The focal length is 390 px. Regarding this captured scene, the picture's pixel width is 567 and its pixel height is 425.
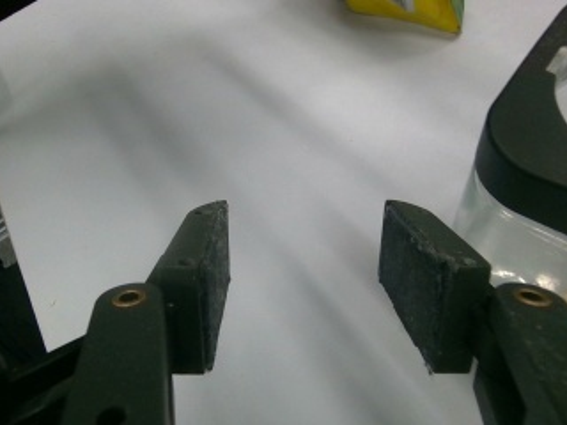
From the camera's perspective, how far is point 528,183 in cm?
8.2

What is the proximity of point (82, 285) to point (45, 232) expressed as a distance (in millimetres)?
51

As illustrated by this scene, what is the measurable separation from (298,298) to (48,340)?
12.4 centimetres

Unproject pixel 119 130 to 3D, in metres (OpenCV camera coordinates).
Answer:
(-0.109, -0.055, 0.254)

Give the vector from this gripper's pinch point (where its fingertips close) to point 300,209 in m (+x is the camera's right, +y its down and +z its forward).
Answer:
(0.002, -0.008, 0.077)

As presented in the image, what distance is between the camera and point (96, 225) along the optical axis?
0.704ft

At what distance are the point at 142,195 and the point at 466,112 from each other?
7.10 inches

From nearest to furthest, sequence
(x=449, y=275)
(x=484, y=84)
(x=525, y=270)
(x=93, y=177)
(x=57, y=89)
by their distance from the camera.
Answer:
(x=449, y=275) → (x=525, y=270) → (x=484, y=84) → (x=93, y=177) → (x=57, y=89)

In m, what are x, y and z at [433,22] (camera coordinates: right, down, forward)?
(0.089, -0.114, 0.230)

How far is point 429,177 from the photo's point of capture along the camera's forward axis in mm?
182

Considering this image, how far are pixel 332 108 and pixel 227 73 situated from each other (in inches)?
3.27

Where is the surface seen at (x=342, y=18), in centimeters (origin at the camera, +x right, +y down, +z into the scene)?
(4.0, -13.2, 26.2)

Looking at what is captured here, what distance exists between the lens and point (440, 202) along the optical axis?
0.174 m

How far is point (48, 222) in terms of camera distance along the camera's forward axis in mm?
225

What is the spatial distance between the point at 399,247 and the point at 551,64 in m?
0.060

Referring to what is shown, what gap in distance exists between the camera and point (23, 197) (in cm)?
24.0

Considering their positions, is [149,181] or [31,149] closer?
[149,181]

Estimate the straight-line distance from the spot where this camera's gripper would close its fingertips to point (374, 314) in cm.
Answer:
6.3

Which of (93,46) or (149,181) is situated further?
(93,46)

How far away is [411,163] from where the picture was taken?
0.618 ft

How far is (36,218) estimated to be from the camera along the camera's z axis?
0.229m

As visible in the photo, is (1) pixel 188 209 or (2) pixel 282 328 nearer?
(2) pixel 282 328

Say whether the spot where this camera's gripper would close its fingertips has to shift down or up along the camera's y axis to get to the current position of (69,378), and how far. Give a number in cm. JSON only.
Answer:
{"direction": "down", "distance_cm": 2.2}

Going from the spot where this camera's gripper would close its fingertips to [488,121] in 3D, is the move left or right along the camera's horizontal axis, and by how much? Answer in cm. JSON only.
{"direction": "right", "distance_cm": 4.2}

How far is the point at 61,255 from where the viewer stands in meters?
0.209

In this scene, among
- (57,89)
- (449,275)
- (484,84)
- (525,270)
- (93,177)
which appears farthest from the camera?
(57,89)

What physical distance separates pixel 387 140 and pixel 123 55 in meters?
0.223
